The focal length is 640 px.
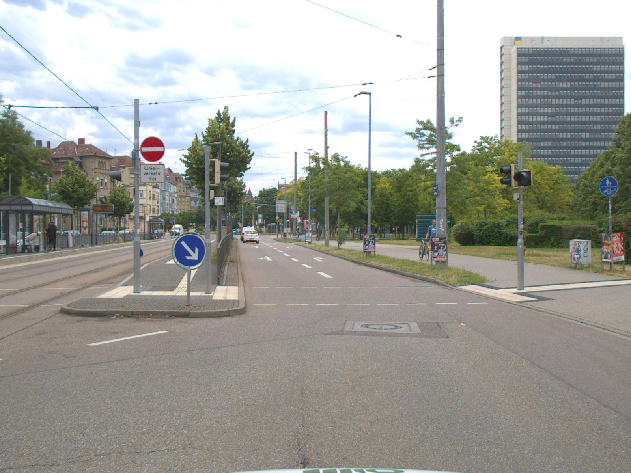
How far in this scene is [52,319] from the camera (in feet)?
35.2

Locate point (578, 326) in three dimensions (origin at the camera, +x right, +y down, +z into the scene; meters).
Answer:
(4.31, 1.40, 10.41)

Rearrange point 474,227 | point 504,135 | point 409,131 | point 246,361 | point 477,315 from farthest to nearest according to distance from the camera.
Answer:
point 504,135
point 474,227
point 409,131
point 477,315
point 246,361

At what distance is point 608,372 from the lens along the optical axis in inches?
282

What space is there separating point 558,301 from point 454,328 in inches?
175

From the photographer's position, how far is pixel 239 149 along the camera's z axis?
2879cm

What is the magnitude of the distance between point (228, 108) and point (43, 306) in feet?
58.4

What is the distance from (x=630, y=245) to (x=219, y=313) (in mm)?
19079

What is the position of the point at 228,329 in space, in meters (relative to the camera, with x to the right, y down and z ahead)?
(-1.36, 1.39, 10.00)

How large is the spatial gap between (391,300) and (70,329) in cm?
734

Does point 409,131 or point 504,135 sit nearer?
point 409,131

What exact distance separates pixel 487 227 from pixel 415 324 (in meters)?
41.5

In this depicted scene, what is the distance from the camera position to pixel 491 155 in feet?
247

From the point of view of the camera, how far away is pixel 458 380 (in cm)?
680

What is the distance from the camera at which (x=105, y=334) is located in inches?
371

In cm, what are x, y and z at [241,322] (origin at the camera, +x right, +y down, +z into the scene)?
(-126, 140, 1083)

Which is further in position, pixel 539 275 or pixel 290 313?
pixel 539 275

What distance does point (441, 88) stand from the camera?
2443 cm

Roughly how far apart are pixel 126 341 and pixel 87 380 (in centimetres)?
229

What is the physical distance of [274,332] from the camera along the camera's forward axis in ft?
32.3

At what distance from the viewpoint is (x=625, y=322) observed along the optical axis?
10.8 m

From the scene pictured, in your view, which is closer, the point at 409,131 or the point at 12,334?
the point at 12,334

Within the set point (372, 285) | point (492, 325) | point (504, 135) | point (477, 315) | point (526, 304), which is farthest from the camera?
point (504, 135)
